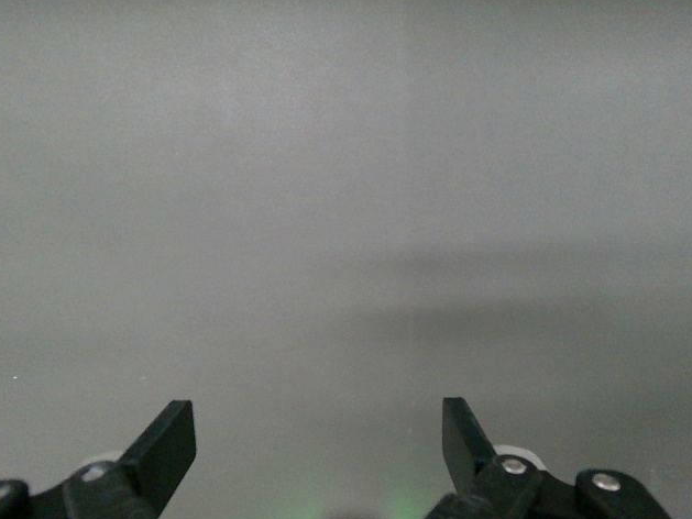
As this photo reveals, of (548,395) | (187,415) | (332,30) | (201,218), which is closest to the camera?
(187,415)

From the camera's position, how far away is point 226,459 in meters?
0.636

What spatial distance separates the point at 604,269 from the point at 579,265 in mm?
34

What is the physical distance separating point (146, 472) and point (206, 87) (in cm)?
48.7

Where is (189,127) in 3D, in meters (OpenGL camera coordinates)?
(-0.191, 0.162, -0.522)

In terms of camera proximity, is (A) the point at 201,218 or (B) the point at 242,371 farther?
(B) the point at 242,371

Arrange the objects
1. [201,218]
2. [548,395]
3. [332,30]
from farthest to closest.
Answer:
[548,395] → [201,218] → [332,30]

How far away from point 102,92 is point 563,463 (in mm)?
806

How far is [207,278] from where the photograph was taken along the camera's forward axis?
1.864 feet

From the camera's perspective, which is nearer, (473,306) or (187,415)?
(187,415)

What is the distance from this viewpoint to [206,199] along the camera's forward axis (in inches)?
21.36

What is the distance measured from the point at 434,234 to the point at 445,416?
0.418 m

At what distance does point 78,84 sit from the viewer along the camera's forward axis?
512 millimetres

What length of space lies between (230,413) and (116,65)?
18.96 inches

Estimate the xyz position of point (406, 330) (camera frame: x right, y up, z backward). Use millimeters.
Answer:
(82, -97, -579)

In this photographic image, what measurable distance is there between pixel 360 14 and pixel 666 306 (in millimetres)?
540

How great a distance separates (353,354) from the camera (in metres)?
0.589

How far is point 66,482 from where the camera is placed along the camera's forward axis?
0.104 metres

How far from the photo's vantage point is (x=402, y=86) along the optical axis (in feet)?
1.656

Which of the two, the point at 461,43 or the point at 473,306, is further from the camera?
the point at 473,306

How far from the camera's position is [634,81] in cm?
49.8

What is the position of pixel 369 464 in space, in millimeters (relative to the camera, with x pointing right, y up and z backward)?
(35, -308, -632)

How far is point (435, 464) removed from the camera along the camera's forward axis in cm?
62.9
